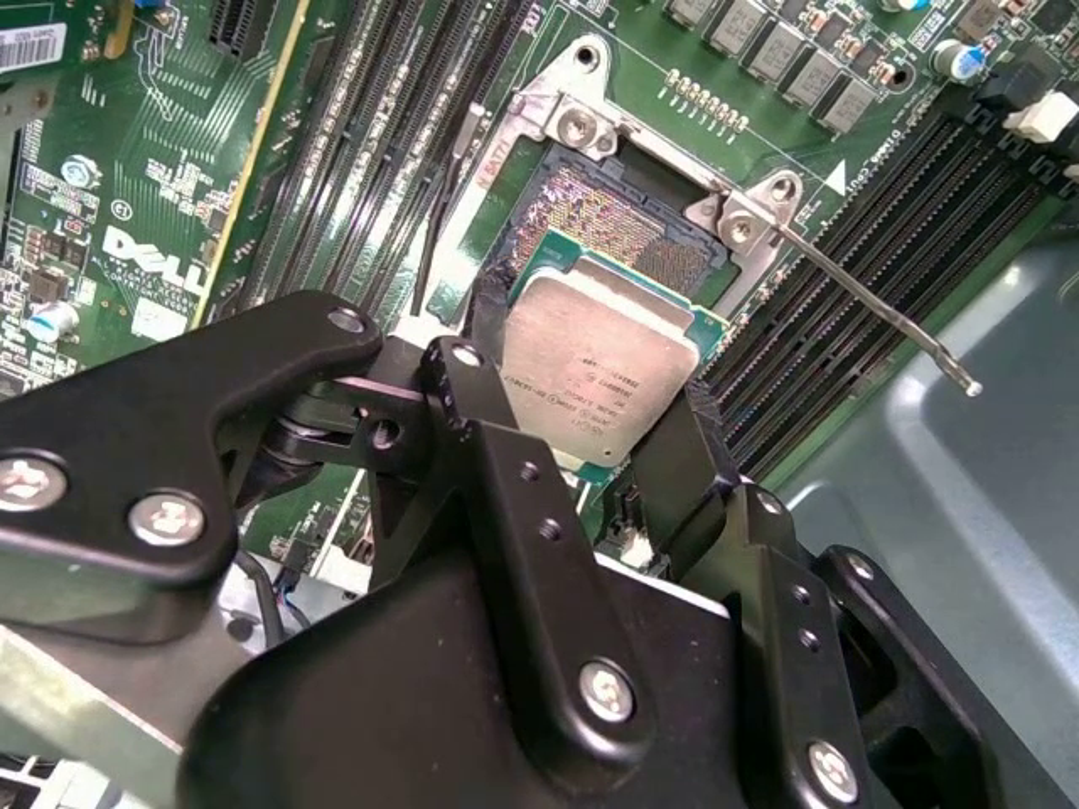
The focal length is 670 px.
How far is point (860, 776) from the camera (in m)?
0.069
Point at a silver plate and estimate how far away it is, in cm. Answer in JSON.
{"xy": [597, 354], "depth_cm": 14.3}
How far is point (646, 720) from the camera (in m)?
0.062
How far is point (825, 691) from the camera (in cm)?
7.8
